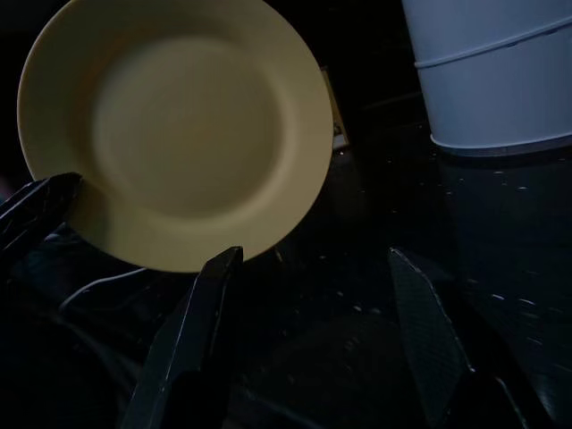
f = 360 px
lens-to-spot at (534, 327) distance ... 169mm.
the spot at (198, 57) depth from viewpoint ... 262mm.
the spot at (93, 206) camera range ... 244mm.
